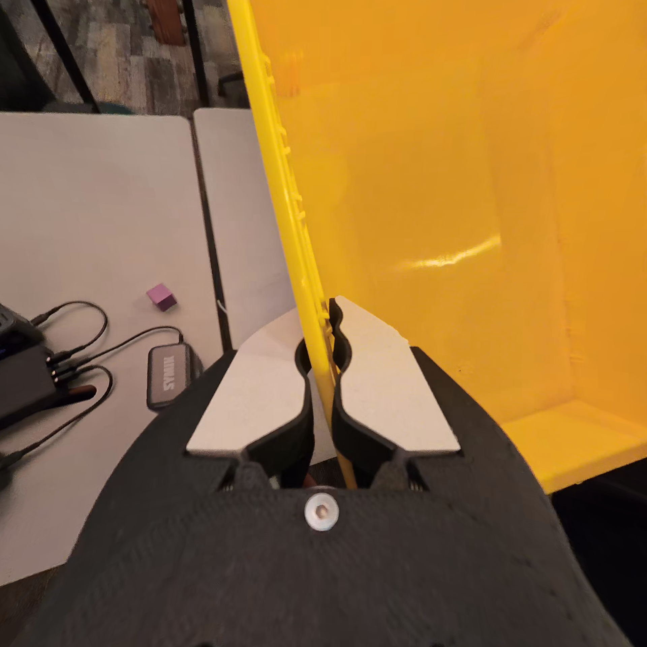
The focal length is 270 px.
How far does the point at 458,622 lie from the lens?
0.04 m

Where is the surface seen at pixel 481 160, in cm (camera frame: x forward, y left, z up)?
(18.8, -10.9, 11.2)

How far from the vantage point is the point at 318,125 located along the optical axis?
16.8 cm

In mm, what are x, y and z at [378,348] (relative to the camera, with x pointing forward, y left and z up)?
(93, -19, -9)

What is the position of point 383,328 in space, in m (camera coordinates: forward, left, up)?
(0.104, -0.023, -0.002)

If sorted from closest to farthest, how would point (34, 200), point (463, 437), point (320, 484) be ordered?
point (463, 437)
point (320, 484)
point (34, 200)

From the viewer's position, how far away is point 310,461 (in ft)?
1.07

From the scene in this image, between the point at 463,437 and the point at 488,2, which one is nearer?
the point at 463,437

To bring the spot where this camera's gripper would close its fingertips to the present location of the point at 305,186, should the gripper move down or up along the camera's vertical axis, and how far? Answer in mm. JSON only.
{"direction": "up", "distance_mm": 76}

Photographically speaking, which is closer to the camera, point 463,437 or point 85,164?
point 463,437

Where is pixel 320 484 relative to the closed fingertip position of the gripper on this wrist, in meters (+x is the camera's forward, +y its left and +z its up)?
(0.186, 0.003, -0.206)

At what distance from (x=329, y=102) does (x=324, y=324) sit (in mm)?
148

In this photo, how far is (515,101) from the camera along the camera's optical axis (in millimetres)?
185

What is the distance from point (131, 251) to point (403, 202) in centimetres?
43.7

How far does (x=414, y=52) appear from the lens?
165mm

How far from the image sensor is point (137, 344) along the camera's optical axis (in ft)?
1.22

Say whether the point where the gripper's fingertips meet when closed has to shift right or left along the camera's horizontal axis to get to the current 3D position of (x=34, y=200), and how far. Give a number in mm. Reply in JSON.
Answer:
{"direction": "left", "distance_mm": 470}

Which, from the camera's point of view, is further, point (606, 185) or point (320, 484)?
point (320, 484)

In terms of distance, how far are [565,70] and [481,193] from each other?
0.275 feet

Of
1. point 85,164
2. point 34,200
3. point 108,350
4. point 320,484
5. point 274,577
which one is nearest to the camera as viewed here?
point 274,577

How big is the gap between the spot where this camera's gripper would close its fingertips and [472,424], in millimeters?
90

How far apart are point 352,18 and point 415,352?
17.5 centimetres

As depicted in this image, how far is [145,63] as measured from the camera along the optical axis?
6.043 feet

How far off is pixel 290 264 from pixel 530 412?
236 mm

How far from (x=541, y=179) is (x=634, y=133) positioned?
0.05 meters

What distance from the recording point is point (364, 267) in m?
0.18

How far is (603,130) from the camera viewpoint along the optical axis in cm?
16.5
